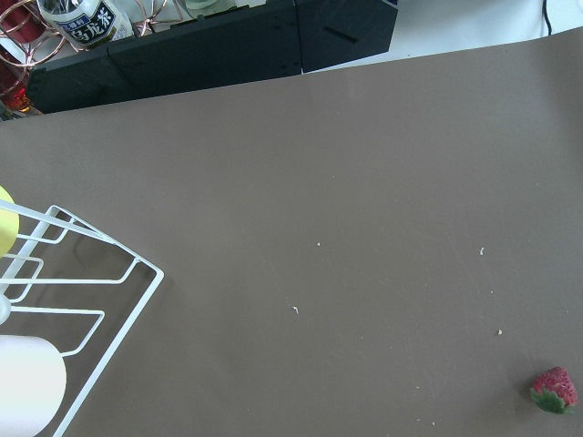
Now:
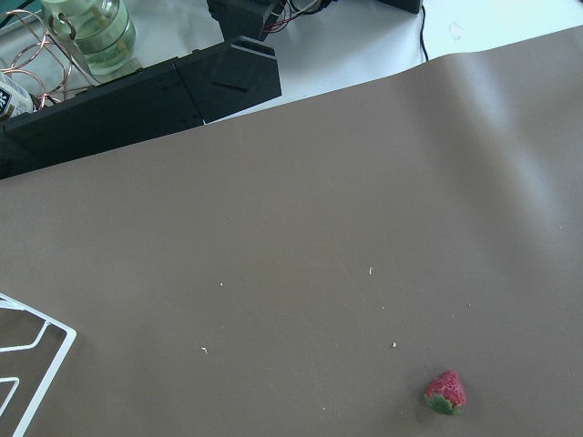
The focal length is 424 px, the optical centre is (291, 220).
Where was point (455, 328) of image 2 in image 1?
[567, 323]
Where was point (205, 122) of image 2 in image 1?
[303, 71]
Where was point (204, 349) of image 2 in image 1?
[295, 308]
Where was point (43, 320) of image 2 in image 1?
[132, 257]
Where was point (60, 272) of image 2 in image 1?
[151, 210]
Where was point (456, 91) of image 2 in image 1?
out of view
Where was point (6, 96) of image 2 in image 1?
[111, 17]
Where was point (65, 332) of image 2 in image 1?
[154, 272]
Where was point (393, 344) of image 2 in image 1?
[499, 331]
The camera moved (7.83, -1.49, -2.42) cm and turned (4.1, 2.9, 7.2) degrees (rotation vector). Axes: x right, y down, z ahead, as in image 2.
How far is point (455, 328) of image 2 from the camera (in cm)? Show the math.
Same point in image 1: (567, 323)
Lens distortion: small
Without the rotation = (567, 323) rotated by (-4.1, -2.9, -7.2) degrees = (554, 318)
Shift in x = 554 − 455 = 99 px
Pixels from centre = 554 − 291 = 263 px
Depth = (focal length × move right − pixels from centre × move ahead) ÷ shift = (424 × 7.83 − 263 × (-2.42)) ÷ 99 = (3319.92 − (-636.46)) ÷ 99 = 3956.38 ÷ 99 = 40.0 cm
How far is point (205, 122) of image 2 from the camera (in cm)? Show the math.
Same point in image 1: (303, 71)
Lens distortion: small
Without the rotation = (303, 71) rotated by (-4.1, -2.9, -7.2) degrees = (265, 105)
Shift in x = 265 − 205 = 60 px
Pixels from centre = 265 − 291 = -26 px
Depth = (focal length × move right − pixels from centre × move ahead) ÷ shift = (424 × 7.83 − (-26) × (-2.42)) ÷ 60 = (3319.92 − 62.92) ÷ 60 = 3257 ÷ 60 = 54.3 cm
